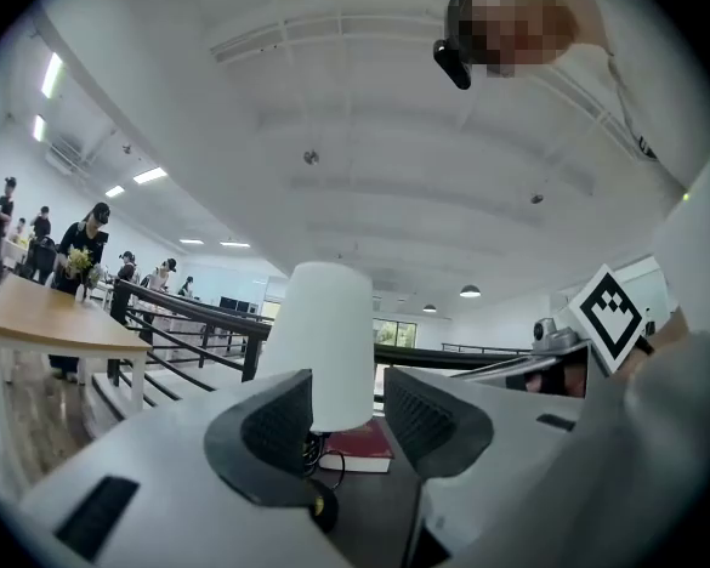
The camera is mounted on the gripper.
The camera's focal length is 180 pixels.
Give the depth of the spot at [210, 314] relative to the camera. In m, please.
0.815 metres or so.

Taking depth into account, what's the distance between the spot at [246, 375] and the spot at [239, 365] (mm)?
Close to 61 millimetres.

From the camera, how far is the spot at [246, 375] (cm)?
Approximately 75.2 centimetres.

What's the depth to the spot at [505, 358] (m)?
Looks like 0.708 metres.

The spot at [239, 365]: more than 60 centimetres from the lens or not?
yes

